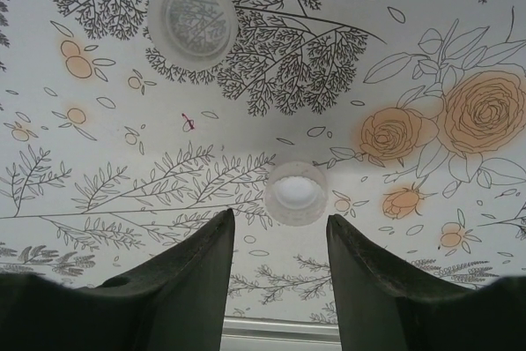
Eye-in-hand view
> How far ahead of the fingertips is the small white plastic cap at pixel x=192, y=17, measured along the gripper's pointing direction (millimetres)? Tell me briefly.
Looks like 55 millimeters.
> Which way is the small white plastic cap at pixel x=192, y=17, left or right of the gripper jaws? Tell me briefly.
Left.
